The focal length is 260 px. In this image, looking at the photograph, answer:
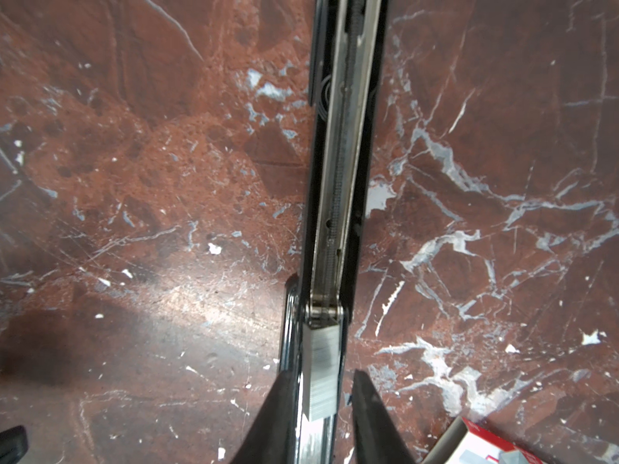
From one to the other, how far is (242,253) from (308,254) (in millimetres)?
33

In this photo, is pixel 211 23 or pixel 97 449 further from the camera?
pixel 97 449

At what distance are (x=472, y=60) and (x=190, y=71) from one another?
123 millimetres

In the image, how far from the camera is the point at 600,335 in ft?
0.482

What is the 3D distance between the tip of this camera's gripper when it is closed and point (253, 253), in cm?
6.1

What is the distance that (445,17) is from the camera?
111 millimetres

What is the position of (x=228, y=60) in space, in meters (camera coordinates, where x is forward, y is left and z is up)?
(0.111, 0.033, 0.067)

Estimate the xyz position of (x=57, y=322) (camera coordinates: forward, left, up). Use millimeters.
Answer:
(131, 121, -41)

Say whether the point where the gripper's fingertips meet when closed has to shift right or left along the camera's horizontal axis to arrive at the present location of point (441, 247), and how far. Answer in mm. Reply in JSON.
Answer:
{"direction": "right", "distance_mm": 65}

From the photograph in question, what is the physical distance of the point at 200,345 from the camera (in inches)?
5.38

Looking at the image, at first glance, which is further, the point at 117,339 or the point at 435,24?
the point at 117,339

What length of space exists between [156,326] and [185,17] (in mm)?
130

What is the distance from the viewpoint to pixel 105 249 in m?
0.125

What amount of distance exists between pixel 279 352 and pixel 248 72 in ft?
0.414

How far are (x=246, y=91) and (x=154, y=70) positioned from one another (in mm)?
37

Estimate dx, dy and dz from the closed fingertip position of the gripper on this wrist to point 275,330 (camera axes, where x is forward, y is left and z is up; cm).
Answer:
(4.3, 2.0, 0.3)

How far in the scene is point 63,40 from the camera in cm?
10.7

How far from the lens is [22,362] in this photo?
0.134 meters

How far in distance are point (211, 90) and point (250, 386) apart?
13.8 centimetres

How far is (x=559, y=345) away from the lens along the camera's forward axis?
147 mm

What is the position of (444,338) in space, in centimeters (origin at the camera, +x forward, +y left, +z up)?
(14.2, -7.5, -5.6)

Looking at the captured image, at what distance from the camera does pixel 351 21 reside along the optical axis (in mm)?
101

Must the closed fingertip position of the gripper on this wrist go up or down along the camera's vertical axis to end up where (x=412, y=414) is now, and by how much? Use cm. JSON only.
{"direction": "down", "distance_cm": 5.0}

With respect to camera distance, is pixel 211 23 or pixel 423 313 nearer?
pixel 211 23

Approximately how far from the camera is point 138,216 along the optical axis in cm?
12.2
